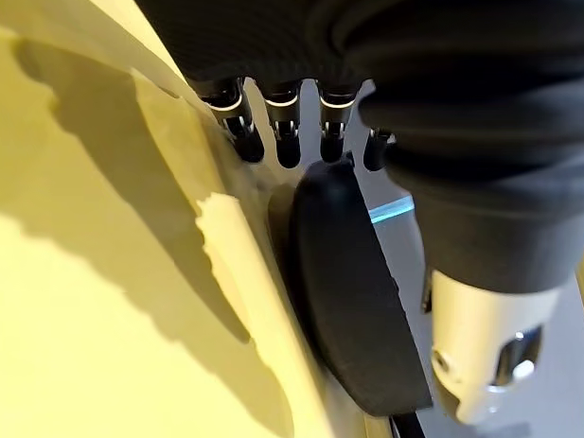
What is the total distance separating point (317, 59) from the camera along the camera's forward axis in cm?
7.8

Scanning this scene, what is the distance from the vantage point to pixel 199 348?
93 mm

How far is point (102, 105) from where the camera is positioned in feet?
0.303

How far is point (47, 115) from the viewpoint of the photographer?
74 millimetres

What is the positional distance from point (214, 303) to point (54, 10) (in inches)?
3.92

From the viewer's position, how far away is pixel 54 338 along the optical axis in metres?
0.057

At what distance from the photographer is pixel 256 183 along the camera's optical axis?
0.629 feet

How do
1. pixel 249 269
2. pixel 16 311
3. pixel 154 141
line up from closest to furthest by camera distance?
pixel 16 311 < pixel 154 141 < pixel 249 269

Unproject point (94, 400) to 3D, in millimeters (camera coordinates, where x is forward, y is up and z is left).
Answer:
(60, -37, 40)

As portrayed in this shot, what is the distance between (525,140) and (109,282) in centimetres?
9.0

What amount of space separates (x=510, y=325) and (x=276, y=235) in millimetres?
140

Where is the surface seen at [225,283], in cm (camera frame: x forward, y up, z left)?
(12.0, -2.6, 2.7)

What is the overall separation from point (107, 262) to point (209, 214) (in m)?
0.055

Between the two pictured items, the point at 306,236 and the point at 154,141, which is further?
the point at 306,236

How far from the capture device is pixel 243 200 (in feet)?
0.542

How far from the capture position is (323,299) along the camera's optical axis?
0.162 meters

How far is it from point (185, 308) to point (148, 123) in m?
0.067

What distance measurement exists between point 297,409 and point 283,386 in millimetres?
17

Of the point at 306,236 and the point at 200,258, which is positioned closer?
the point at 200,258

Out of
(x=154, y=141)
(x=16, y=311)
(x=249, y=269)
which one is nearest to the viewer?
(x=16, y=311)

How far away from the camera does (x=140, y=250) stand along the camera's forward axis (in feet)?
0.281

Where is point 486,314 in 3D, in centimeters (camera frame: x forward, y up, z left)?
(6.7, -2.2, -4.5)

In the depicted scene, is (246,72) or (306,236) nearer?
(246,72)
